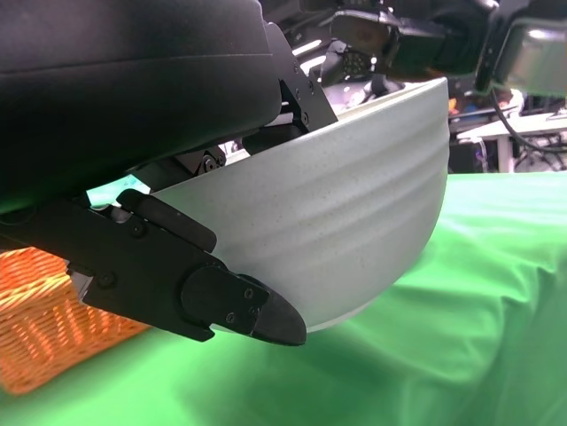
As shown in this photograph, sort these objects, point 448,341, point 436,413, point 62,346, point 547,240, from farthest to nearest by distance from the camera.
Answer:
1. point 547,240
2. point 62,346
3. point 448,341
4. point 436,413

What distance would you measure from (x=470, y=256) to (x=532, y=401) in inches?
7.79

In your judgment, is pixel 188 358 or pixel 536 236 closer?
pixel 188 358

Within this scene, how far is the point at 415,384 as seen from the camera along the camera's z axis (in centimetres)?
20.8

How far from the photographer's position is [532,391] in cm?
19.3

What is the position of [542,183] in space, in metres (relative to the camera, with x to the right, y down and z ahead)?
(0.443, -0.054, 0.598)

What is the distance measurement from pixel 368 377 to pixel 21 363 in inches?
10.56

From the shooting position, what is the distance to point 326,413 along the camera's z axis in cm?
20.2

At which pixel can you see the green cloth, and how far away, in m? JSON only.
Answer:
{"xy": [461, 294], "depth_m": 0.297}

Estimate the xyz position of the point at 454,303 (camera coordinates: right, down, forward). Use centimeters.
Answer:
(13.7, 7.4, 28.6)

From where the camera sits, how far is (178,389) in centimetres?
24.3

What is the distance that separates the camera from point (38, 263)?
0.408 m

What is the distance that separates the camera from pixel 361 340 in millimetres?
261

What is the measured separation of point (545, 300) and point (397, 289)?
0.115 metres

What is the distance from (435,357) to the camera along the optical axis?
0.749 ft

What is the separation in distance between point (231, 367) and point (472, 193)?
53.1 centimetres

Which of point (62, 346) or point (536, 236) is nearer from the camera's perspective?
point (62, 346)

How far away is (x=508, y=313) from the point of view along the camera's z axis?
10.29 inches
